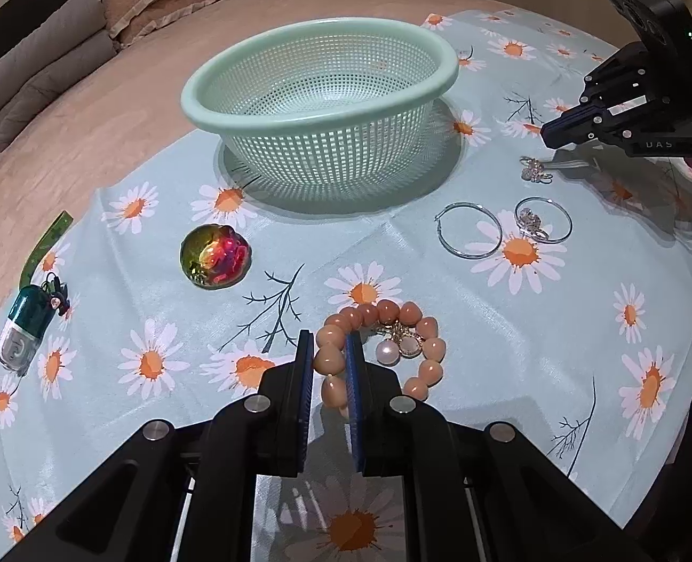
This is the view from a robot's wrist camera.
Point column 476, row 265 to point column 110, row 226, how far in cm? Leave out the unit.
29
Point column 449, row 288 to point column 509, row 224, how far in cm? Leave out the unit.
7
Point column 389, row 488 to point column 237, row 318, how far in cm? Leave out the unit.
13
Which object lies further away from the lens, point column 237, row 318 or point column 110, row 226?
point column 110, row 226
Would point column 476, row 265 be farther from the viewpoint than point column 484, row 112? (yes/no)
No.
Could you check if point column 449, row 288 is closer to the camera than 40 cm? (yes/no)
Yes.
